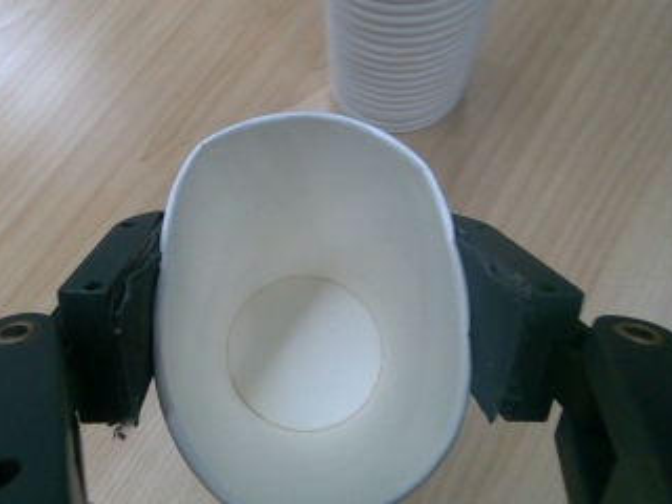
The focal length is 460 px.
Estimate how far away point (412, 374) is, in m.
0.104
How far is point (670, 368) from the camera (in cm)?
6.0
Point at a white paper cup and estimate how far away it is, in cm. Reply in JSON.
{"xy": [406, 43], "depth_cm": 18.6}
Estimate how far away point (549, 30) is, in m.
0.248
